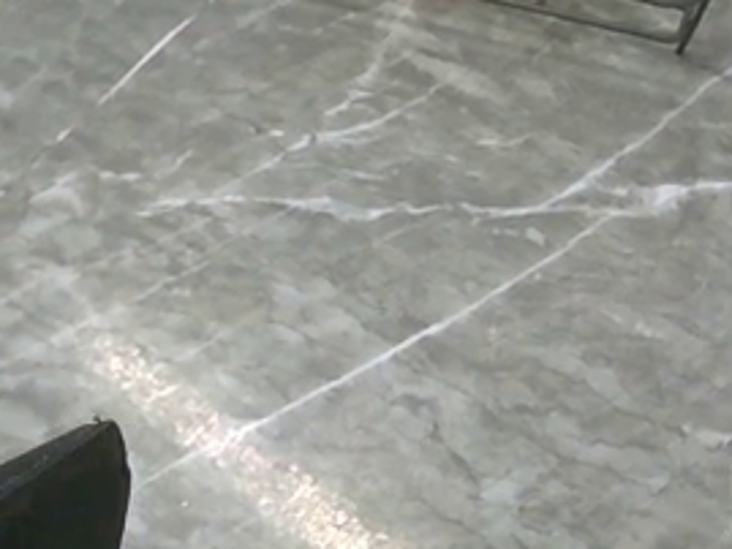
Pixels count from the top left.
Operator: Depth estimate for the spot at 238,311, please.
Robot: 0.426 m
Operator: Camera-to-spot at 273,547 range?
Robot: 0.376 m
Operator: I want to know how far the spot at 300,25 is from the camera.
Robot: 0.496 m
Operator: Give me the depth of the spot at 96,137.
Robot: 0.480 m
Operator: What depth would a depth sensor at the camera report for the spot at 447,365?
Robot: 0.401 m
Operator: Estimate how far from the lens the spot at 461,88 is.
Robot: 0.466 m
Operator: how far is the spot at 99,441 from the spot at 447,365 in real life
Robot: 0.266 m
